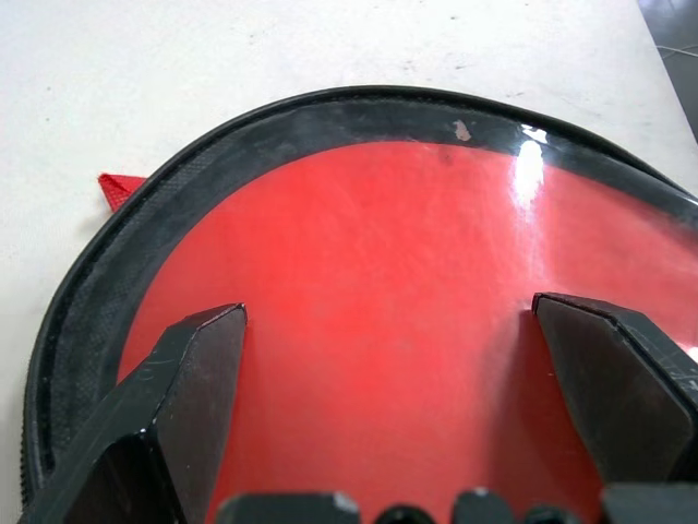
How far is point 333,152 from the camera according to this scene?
131mm

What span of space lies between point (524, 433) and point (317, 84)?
0.140 m

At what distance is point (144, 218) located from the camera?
0.370ft

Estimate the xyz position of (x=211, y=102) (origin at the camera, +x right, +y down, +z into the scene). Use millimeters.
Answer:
(-52, -60, 159)

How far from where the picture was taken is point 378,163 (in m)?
0.130

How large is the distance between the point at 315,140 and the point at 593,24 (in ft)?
0.481

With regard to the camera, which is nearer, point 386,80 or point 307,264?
point 307,264

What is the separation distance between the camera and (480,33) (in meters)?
0.184

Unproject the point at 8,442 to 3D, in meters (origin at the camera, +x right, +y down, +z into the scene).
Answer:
(-0.074, 0.039, 0.092)

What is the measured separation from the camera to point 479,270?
4.49 inches

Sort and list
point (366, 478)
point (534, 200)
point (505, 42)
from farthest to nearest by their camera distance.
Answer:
point (505, 42)
point (534, 200)
point (366, 478)

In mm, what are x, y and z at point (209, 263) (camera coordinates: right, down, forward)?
(-36, 0, 111)

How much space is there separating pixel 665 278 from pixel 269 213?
0.108 metres

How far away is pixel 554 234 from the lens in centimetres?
12.0

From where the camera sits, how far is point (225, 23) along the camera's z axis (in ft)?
0.599

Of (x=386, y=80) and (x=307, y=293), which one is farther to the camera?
(x=386, y=80)

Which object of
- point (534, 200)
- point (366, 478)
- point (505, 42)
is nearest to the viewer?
point (366, 478)

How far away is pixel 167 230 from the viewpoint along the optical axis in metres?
0.114

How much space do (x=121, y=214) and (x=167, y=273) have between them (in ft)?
0.064

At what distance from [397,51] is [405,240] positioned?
0.101 m

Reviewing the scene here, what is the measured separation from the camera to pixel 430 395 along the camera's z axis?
98 mm

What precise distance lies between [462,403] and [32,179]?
0.479 ft

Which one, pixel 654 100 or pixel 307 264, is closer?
pixel 307 264
